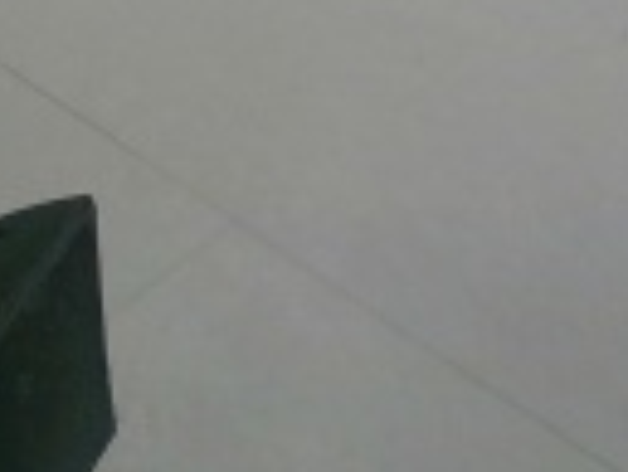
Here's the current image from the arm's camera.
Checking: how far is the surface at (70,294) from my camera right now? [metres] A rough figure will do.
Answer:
approx. 0.09 m
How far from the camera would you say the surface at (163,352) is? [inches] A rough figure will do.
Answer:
approx. 7 in
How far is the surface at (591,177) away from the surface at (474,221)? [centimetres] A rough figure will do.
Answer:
approx. 3 cm
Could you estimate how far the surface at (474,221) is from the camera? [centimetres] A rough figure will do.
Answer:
approx. 20 cm
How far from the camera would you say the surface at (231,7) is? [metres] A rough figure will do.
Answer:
approx. 0.25 m
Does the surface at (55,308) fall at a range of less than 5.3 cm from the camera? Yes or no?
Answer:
no
